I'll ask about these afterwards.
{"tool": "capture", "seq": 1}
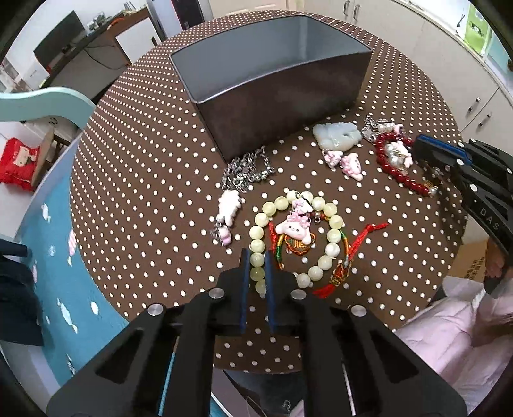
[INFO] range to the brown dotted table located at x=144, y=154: 6.7 inches
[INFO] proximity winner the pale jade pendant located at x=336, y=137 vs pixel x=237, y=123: pixel x=237, y=123
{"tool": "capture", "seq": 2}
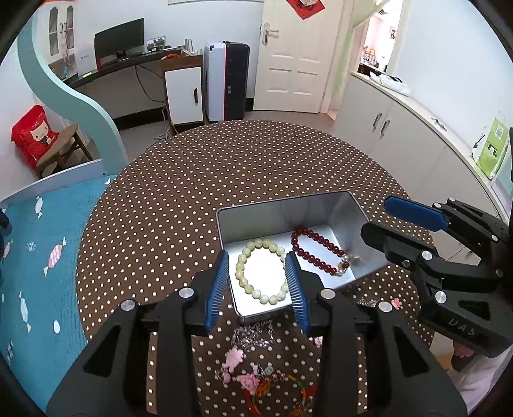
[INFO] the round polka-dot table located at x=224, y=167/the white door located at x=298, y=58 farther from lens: the white door
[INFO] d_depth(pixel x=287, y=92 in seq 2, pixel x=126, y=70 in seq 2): 24.9 inches
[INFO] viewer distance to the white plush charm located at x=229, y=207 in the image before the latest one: 5.3 inches
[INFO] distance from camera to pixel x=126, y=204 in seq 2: 9.7 inches
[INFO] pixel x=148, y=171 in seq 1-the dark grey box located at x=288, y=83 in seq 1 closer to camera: the dark grey box located at x=288, y=83 in seq 1
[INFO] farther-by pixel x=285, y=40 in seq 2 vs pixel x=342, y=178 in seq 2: 43.0 inches
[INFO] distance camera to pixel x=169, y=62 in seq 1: 8.9 inches
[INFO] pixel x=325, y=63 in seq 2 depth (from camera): 65.6 inches
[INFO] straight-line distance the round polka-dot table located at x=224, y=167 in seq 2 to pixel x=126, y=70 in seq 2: 80.5 inches
